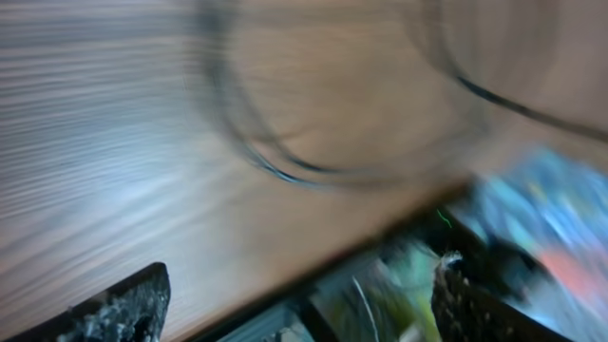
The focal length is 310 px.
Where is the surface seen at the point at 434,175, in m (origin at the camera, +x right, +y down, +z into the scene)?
(0.187, 0.005, 0.444)

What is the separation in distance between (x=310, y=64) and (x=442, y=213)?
35.0cm

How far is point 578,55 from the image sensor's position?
51.6cm

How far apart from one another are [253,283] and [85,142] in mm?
221

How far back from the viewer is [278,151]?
238mm

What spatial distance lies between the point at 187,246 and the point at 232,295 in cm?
10.4

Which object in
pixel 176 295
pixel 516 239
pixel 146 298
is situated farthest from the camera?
pixel 516 239

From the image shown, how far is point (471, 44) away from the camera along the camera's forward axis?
1.016 feet

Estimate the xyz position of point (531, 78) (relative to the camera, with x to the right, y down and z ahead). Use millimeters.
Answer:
(336, -138, 453)

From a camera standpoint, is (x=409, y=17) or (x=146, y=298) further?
(x=409, y=17)

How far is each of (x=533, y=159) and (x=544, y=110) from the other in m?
0.327

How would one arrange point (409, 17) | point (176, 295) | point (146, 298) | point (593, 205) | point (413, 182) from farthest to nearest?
point (593, 205) → point (413, 182) → point (176, 295) → point (409, 17) → point (146, 298)

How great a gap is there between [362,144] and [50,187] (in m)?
0.235

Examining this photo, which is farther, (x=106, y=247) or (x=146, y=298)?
(x=106, y=247)

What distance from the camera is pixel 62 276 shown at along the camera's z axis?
0.189 m

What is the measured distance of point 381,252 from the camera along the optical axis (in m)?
0.437

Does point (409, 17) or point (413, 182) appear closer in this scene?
point (409, 17)

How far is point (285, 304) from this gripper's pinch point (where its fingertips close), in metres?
0.283

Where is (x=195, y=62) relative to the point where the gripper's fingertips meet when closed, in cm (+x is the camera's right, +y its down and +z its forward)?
(-5.8, -9.2, 6.9)

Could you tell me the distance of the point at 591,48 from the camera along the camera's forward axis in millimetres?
532

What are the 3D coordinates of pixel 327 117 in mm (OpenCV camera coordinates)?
(18, -43, 248)

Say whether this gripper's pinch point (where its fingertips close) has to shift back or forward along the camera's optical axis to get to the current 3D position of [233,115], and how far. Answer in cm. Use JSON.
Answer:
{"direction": "forward", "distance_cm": 10.1}

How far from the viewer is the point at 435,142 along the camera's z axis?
1.274 ft

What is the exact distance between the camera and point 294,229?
311 millimetres

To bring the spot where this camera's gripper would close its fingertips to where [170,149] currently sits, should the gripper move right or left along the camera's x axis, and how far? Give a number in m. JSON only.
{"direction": "left", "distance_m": 0.080}

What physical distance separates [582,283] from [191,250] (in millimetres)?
1073

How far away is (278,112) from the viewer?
21.6 cm
